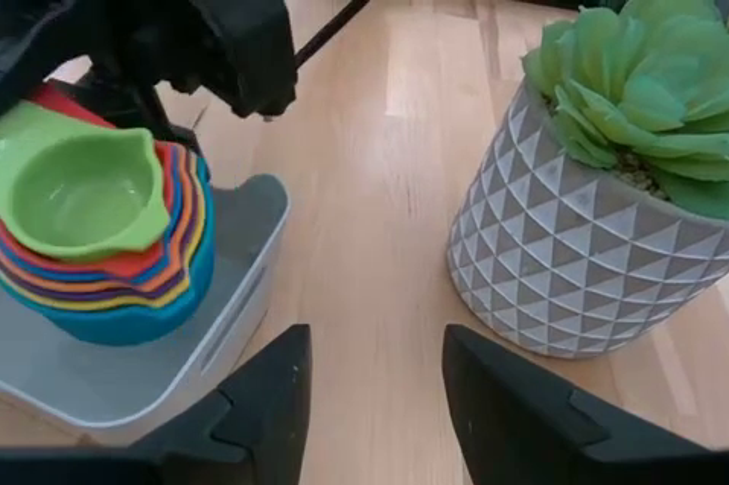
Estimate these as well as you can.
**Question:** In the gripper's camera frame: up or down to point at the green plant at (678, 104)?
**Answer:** up

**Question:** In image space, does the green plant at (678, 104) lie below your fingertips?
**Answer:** no

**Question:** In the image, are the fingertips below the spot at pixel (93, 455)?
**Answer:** no

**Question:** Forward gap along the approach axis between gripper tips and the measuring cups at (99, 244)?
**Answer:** 0.059 m

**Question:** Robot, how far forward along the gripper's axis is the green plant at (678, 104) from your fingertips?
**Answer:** 0.096 m

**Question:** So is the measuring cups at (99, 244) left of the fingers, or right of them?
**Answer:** left

